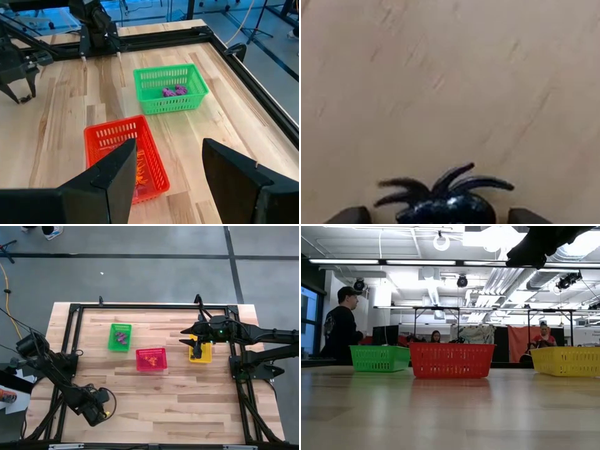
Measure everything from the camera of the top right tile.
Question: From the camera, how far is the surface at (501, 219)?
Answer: ~101 millimetres.

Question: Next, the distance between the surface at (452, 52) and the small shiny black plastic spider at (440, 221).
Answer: ~37 millimetres.

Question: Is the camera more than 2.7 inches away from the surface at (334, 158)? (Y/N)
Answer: Y.

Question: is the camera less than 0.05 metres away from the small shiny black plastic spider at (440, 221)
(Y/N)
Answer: N.

